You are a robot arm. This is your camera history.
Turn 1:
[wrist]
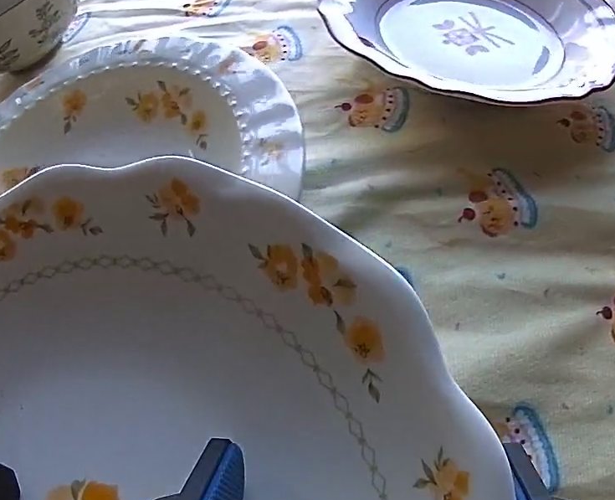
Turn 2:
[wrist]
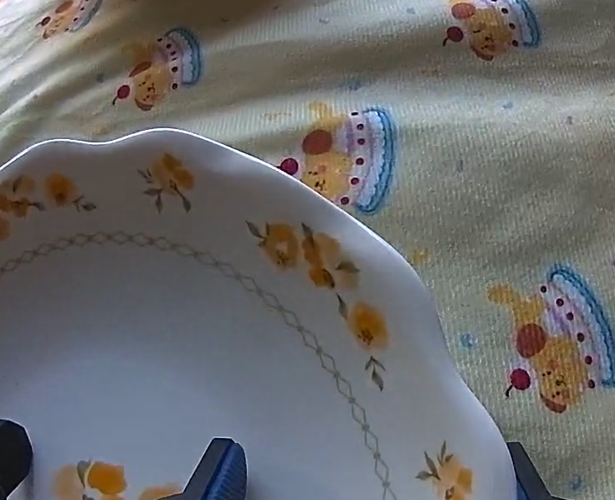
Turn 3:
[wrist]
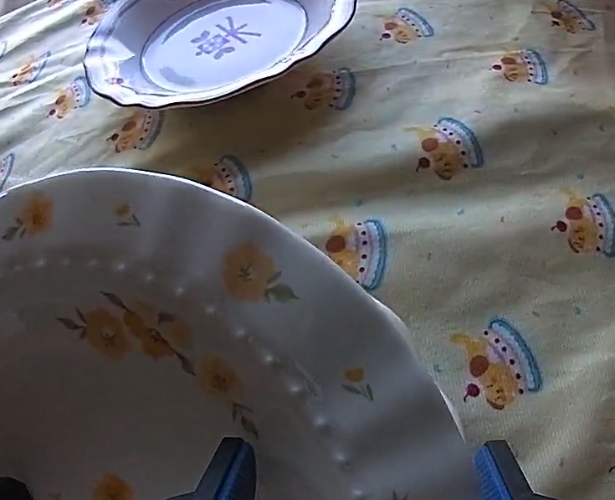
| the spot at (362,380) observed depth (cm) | 10.0 |
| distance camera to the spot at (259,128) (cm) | 29.0 |
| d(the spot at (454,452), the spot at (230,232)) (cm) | 6.6 |
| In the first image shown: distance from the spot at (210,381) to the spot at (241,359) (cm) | 1.1 |
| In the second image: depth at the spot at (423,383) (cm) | 9.7 |
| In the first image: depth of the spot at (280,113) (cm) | 22.1 |
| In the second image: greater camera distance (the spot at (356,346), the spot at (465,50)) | spot at (465,50) |
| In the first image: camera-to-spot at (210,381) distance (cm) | 12.9 |
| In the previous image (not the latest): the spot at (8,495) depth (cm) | 11.7 |
